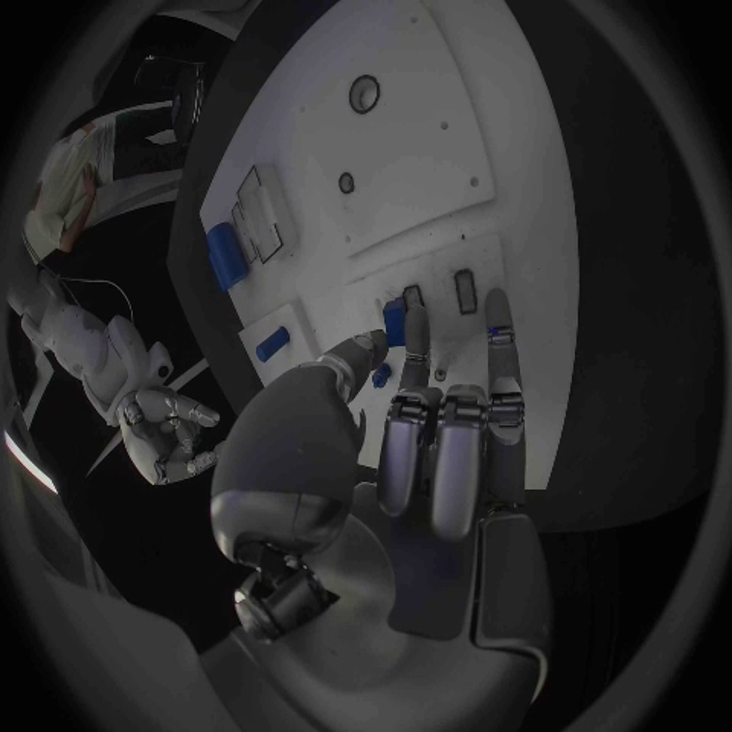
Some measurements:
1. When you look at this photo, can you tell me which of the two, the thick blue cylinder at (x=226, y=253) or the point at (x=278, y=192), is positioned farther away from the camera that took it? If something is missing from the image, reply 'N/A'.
The thick blue cylinder at (x=226, y=253)
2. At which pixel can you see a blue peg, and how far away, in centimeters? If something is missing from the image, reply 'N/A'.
(x=272, y=343), 20.4 cm
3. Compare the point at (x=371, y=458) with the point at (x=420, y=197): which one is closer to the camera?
The point at (x=420, y=197)
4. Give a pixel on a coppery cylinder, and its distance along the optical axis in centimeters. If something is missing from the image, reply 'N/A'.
N/A
